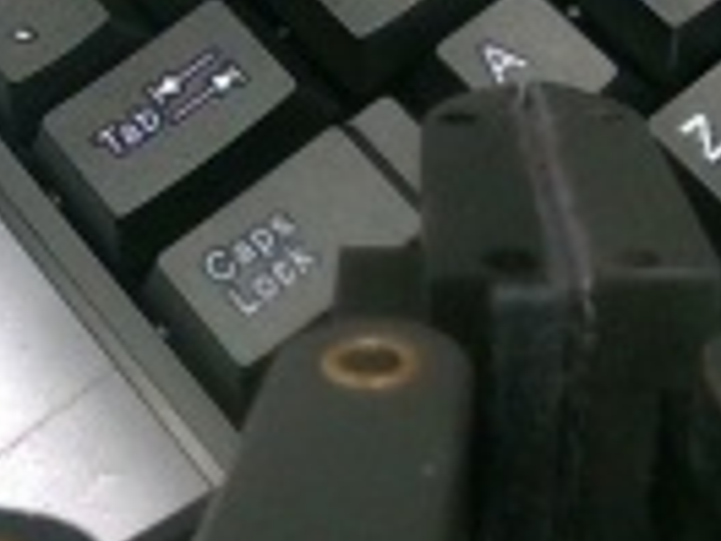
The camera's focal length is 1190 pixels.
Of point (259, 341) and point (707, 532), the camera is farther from point (259, 341).
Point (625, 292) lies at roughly 7.1 centimetres from the camera.
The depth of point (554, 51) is 11.3 centimetres.
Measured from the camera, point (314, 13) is 11.8 centimetres away.
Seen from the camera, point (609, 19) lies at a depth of 11.7 centimetres.
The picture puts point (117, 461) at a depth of 12.2 centimetres.
